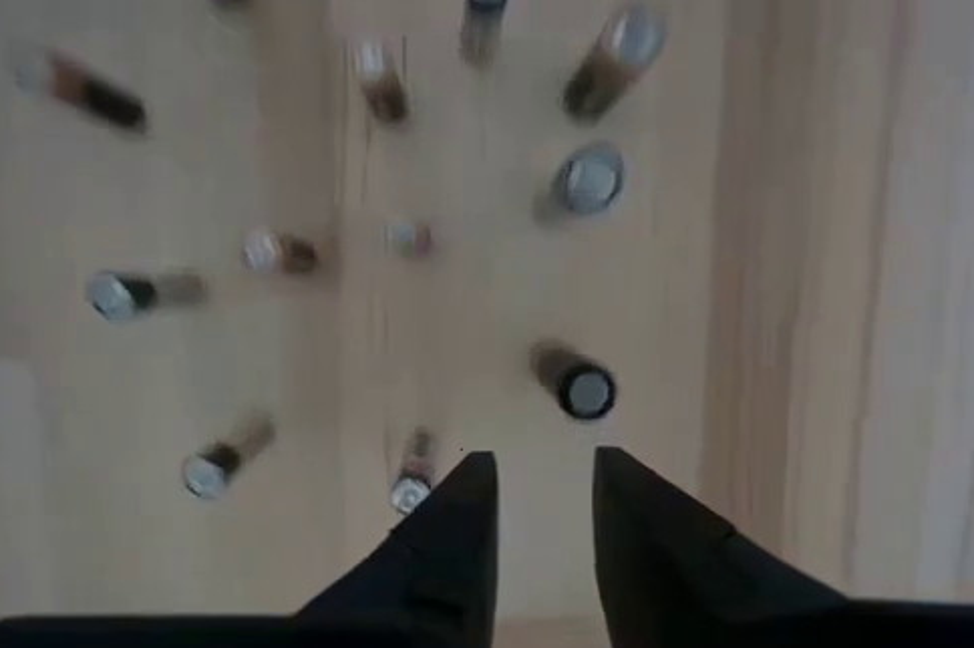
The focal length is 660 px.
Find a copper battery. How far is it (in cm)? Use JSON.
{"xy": [630, 41], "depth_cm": 13.7}
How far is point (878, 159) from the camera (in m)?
0.191
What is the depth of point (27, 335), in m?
0.190
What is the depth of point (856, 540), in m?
0.206
